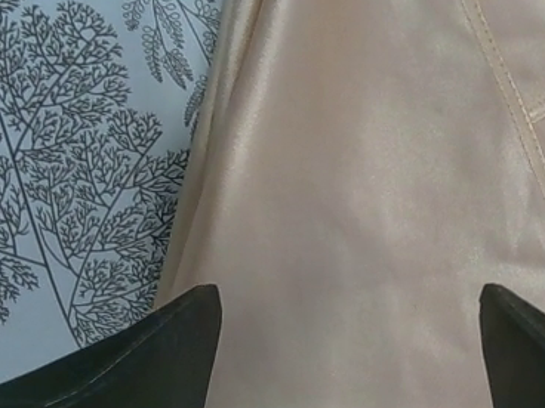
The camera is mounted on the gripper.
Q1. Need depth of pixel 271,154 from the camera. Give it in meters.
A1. The camera is 0.201 m from pixel 271,154.

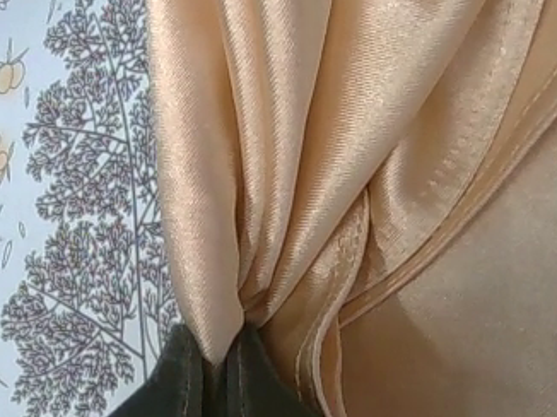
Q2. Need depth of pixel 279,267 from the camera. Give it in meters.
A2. The camera is 0.135 m from pixel 279,267.

